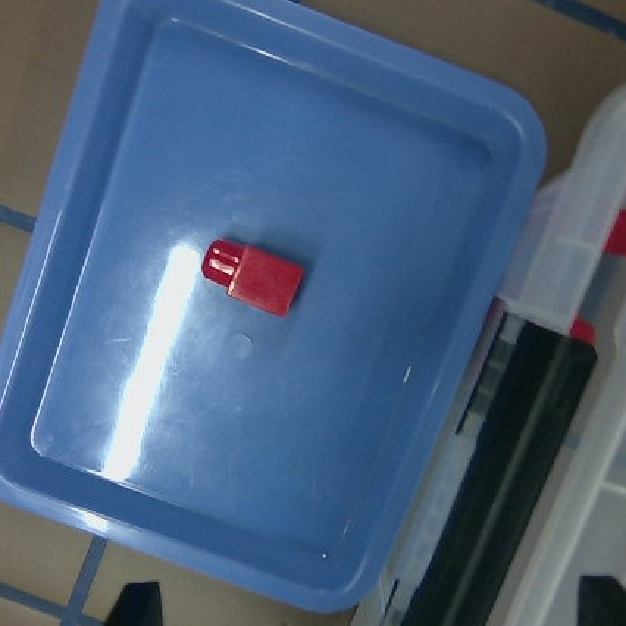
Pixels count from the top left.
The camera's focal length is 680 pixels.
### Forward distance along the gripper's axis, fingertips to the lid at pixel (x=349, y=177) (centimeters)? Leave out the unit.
27.4

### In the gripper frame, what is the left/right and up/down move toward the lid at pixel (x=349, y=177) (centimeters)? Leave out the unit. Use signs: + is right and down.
[0.8, -13.3]

